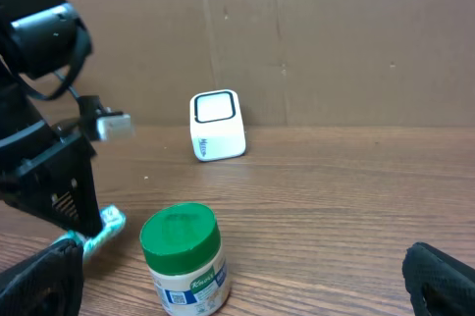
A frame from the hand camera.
1. To get my fingers lined up with the container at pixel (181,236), which way and how far do I move sideways? Measure in millimeters. Reply in plain English.
The off-center distance of the container from the gripper centerline is 60 mm left.
